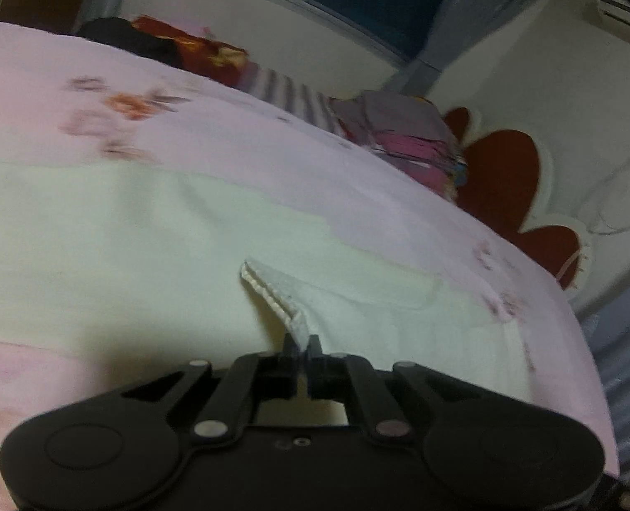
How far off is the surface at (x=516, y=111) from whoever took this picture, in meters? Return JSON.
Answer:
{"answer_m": 1.3}
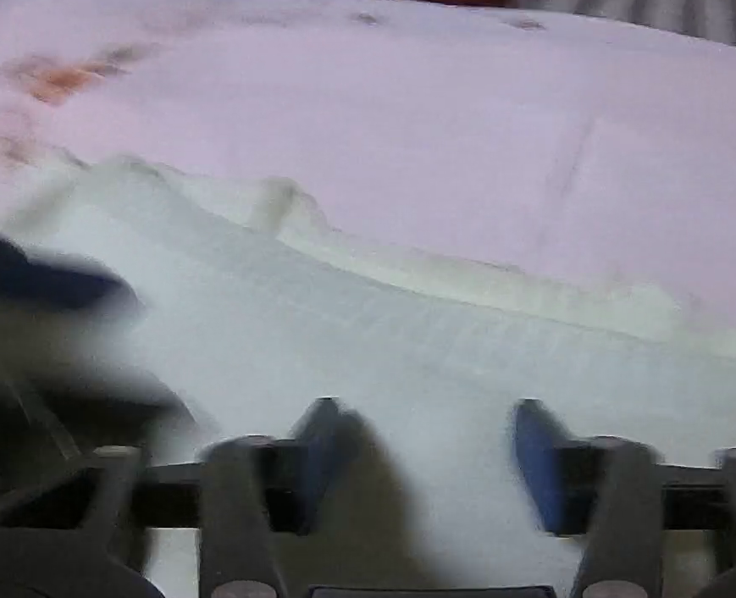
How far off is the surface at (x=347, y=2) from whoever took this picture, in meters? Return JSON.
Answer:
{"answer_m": 0.4}
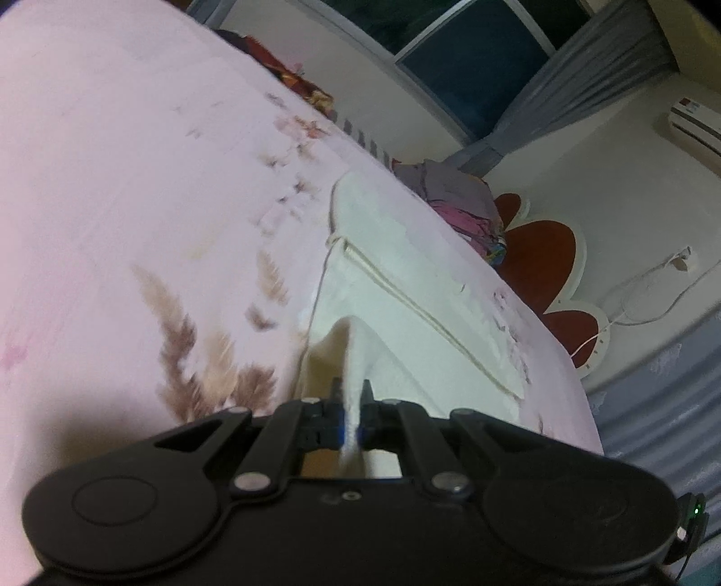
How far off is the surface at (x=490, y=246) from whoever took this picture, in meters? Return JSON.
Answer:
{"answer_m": 1.6}
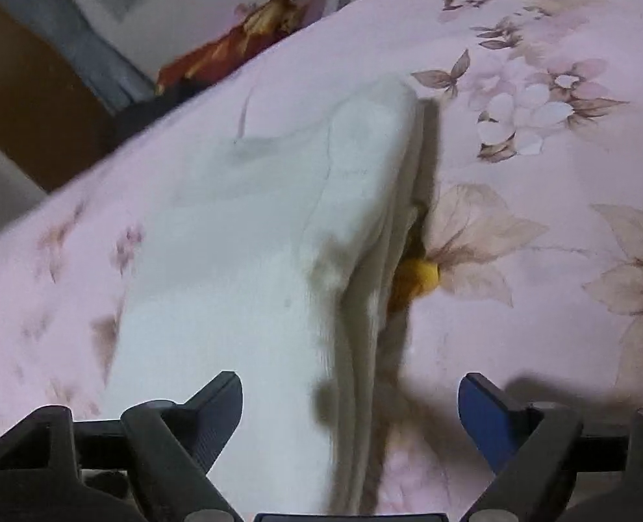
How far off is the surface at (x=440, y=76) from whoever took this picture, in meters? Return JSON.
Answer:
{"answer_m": 0.3}
